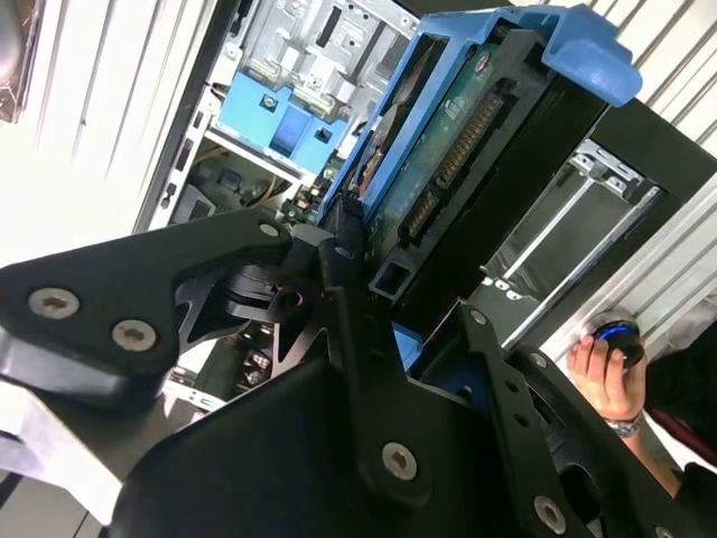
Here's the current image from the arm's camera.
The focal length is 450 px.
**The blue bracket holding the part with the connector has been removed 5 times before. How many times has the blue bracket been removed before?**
5 times

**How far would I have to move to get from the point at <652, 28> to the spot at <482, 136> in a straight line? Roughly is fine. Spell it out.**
four hundred sixty-two millimetres

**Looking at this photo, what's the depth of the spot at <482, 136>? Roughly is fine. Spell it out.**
one hundred eleven millimetres

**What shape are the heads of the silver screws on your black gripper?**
Round

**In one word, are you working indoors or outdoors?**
Indoors

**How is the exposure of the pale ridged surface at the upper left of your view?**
Very bright, washed out

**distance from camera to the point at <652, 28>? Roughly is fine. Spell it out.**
four hundred thirty-three millimetres

